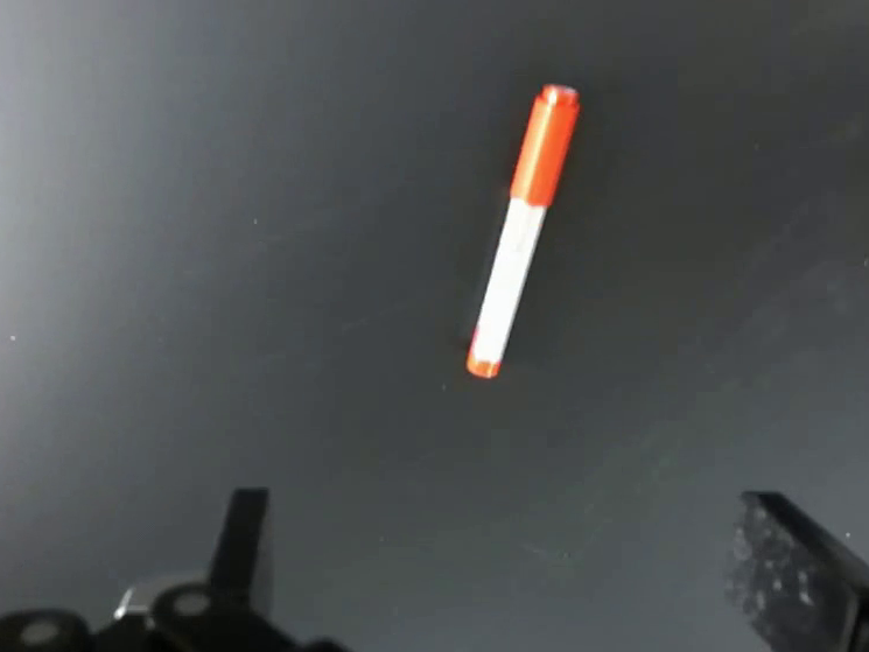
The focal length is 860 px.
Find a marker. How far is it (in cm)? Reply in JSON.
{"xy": [556, 106], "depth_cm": 35.7}
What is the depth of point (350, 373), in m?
0.45
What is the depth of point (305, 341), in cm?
43.6
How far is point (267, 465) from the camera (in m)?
0.48
